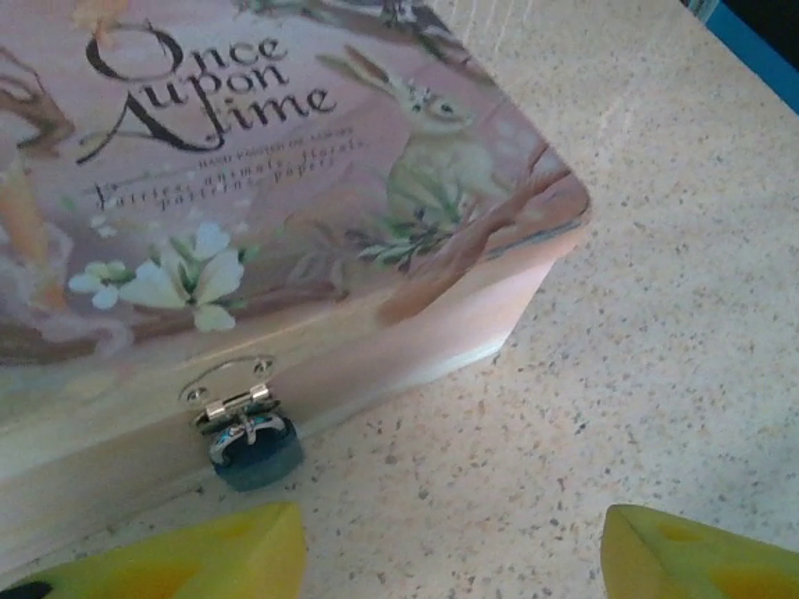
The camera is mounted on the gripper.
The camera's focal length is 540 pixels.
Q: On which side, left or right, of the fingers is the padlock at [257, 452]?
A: left
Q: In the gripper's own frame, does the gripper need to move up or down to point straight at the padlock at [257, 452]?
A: down
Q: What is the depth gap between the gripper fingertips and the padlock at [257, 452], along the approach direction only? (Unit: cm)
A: 5.1
